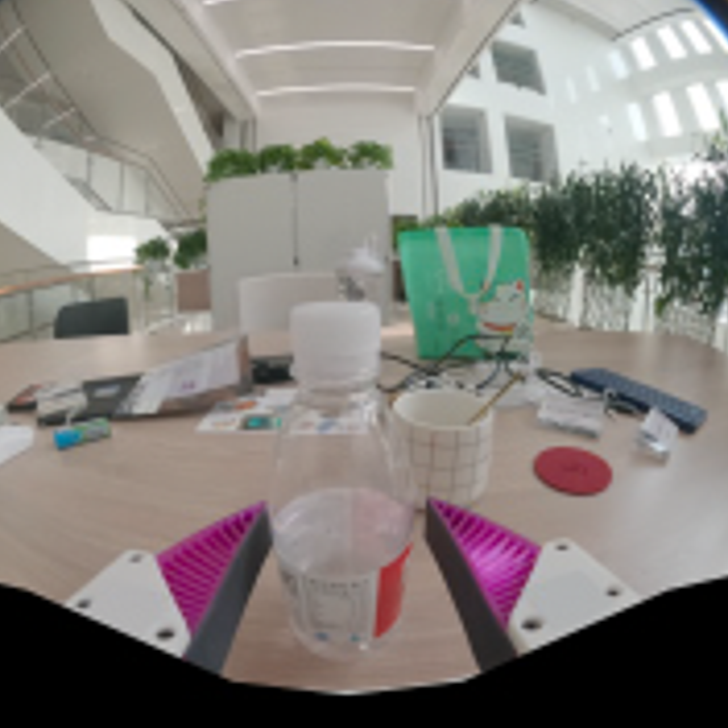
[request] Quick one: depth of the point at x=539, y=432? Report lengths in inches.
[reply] 16 inches
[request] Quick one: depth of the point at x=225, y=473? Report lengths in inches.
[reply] 13 inches
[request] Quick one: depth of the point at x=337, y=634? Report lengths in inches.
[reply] 5 inches
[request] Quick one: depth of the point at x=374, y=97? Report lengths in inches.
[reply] 249 inches
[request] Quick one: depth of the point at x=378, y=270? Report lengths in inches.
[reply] 25 inches
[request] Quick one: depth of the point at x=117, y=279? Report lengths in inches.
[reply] 158 inches
